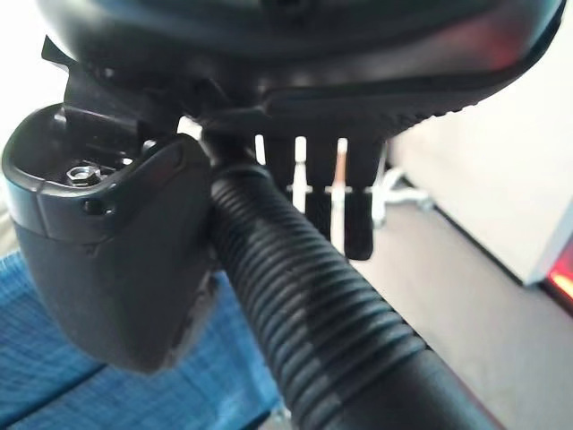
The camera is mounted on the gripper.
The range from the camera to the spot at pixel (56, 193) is 5.3 centimeters.
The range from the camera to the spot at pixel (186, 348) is 8.9 centimeters.
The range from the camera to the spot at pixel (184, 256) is 7.4 centimeters.
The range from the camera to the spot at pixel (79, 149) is 6.3 centimeters.
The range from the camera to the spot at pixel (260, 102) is 5.8 centimeters.
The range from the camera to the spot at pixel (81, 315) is 6.7 centimeters.
